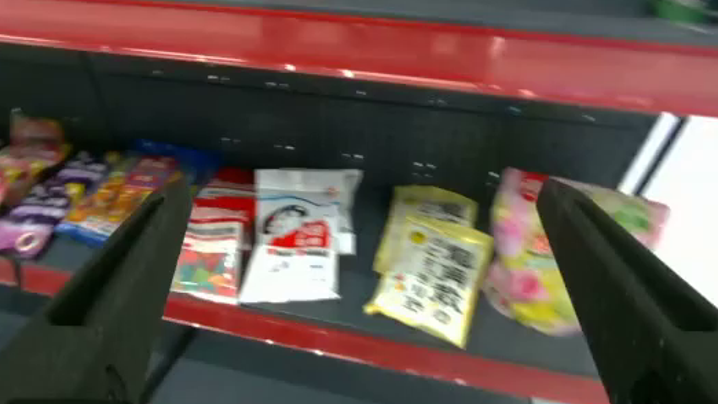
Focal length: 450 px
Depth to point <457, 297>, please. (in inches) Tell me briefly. In this image, the depth of point <457, 297> is roughly 24.2 in.
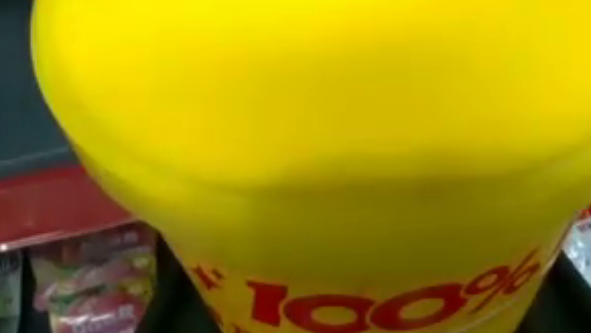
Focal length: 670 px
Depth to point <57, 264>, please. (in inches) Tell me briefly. In this image, the depth of point <57, 264> is roughly 30.2 in.
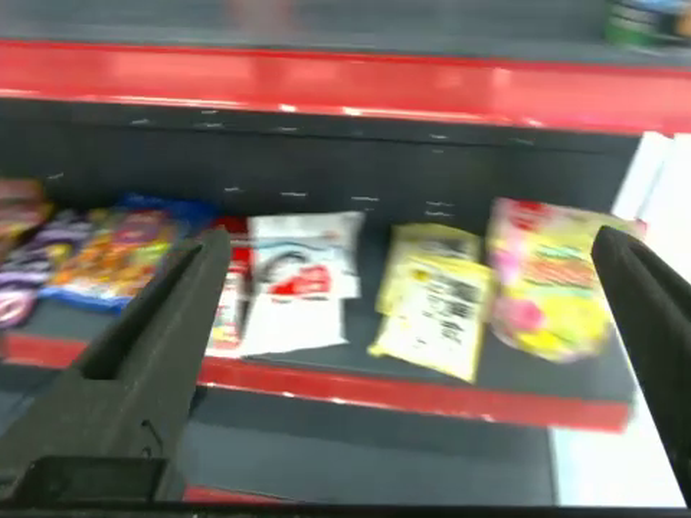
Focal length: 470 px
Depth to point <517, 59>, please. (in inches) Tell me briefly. In this image, the depth of point <517, 59> is roughly 11.4 in.
